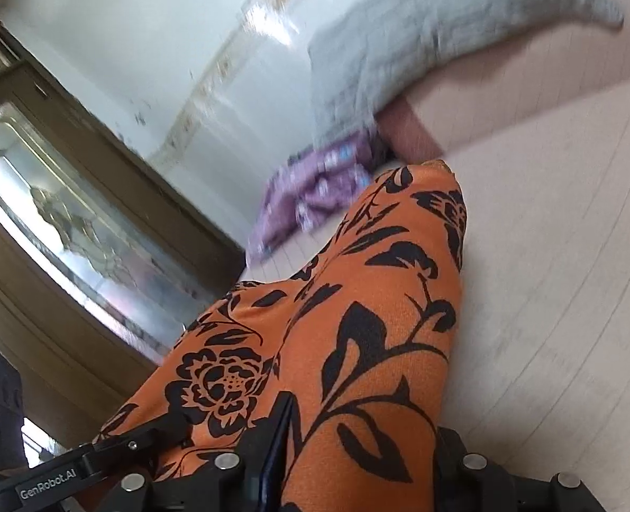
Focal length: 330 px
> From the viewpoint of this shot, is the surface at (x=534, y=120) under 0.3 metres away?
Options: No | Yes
No
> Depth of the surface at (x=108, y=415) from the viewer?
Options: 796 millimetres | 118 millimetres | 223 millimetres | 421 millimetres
796 millimetres
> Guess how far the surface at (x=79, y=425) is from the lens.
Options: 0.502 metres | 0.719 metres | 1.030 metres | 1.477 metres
0.719 metres
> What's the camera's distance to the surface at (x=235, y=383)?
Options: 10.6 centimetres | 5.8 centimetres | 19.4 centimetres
19.4 centimetres
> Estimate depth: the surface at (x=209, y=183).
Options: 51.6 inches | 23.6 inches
51.6 inches
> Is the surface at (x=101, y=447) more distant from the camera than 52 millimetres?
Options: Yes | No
Yes
